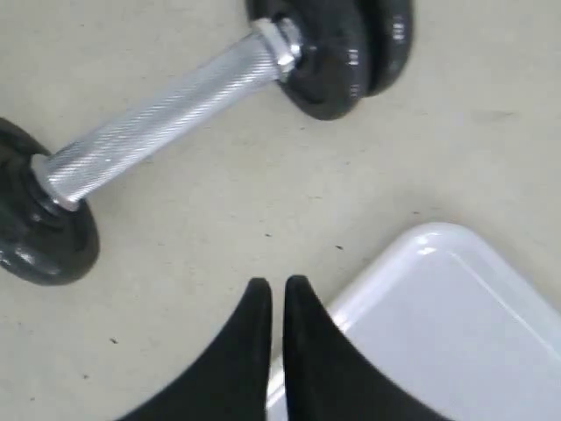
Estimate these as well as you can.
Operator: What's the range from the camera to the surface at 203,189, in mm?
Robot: 256 millimetres
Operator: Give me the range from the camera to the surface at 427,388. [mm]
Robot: 244 millimetres
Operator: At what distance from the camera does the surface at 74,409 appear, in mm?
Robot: 246 millimetres
